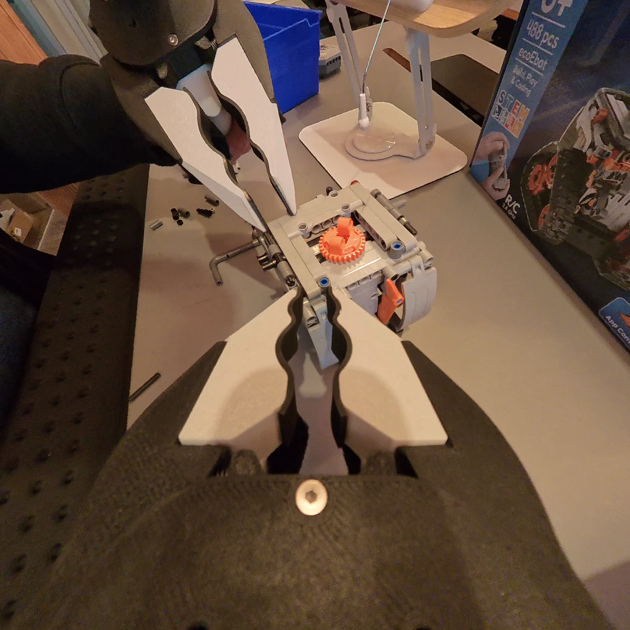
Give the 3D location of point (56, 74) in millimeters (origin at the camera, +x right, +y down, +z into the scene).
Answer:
(-226, -210, 231)

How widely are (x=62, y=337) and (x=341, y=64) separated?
0.69 meters

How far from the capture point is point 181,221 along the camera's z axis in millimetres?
354

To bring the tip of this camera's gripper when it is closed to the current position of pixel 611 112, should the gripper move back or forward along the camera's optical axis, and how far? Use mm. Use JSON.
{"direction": "forward", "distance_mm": 25}

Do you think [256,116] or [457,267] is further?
[457,267]

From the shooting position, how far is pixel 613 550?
15.5 centimetres

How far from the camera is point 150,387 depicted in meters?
0.24

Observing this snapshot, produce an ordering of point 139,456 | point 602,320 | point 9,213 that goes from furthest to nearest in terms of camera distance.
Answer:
point 9,213 → point 602,320 → point 139,456

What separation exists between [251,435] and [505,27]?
2450 millimetres

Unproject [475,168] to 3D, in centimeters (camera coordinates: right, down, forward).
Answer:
(19.7, -17.9, 32.4)

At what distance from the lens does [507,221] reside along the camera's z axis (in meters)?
0.29

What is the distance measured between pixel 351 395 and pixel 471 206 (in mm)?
327

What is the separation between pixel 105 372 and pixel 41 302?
5.43 inches

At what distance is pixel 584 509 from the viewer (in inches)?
6.54

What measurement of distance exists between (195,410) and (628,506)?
263 mm

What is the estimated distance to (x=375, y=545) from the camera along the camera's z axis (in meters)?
0.04

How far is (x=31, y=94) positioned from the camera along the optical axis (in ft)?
0.78

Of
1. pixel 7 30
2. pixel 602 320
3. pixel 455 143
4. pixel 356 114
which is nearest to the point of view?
pixel 602 320

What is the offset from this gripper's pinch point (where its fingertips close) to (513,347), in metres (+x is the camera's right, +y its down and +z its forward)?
(0.166, 0.043, 0.069)

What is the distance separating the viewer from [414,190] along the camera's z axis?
0.33m

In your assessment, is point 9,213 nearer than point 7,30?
No

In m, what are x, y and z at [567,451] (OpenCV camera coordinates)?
(0.174, 0.094, 0.182)

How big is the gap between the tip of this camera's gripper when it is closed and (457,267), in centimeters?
18.9

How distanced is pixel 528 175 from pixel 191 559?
353mm

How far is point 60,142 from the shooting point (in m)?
0.26

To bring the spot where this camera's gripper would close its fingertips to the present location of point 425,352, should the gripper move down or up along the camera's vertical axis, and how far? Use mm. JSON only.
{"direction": "down", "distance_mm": 47}

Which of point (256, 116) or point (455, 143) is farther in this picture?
point (455, 143)
